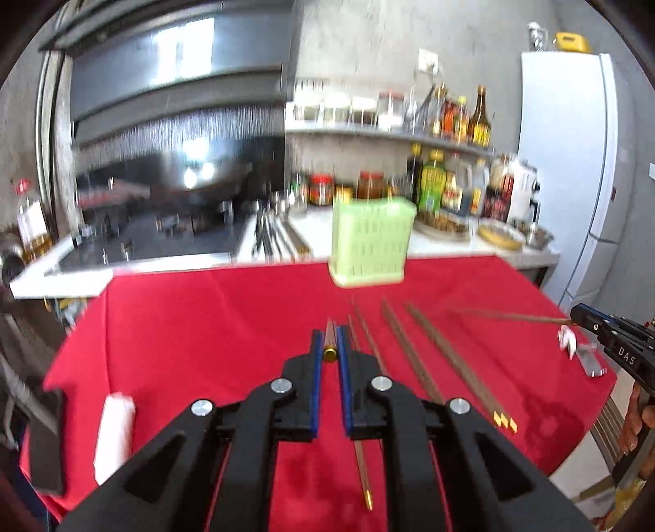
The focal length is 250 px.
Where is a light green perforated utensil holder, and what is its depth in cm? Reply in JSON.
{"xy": [371, 233], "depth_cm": 41.1}
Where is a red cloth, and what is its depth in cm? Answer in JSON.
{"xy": [174, 339], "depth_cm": 30.8}
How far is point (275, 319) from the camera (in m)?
0.36
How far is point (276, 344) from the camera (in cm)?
32.2
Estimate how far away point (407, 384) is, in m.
0.27
